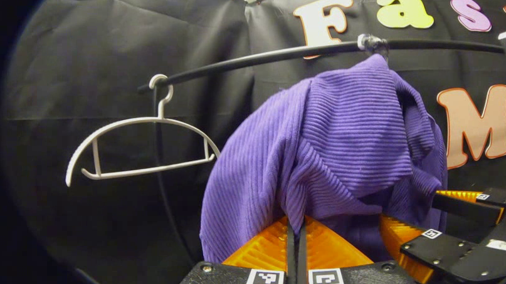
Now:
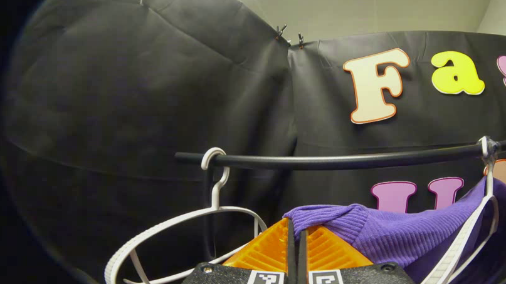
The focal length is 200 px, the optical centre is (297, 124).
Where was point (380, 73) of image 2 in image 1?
[326, 14]
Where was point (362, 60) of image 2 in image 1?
[310, 5]
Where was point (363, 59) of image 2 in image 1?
[311, 4]
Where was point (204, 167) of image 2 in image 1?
[151, 87]
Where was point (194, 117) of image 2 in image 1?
[157, 68]
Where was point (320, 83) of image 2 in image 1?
[274, 30]
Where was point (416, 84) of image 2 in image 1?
[361, 21]
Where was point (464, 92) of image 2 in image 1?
[411, 25]
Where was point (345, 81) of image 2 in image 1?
[295, 24]
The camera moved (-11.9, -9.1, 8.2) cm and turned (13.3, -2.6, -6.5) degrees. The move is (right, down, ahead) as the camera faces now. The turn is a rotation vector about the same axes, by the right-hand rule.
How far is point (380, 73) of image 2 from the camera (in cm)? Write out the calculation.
Same point in image 1: (326, 14)
Lens distortion: too large to triangulate
Estimated depth: about 68.7 cm
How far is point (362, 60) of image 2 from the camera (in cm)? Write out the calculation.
Same point in image 1: (310, 5)
Lens distortion: too large to triangulate
Estimated depth: about 73.7 cm
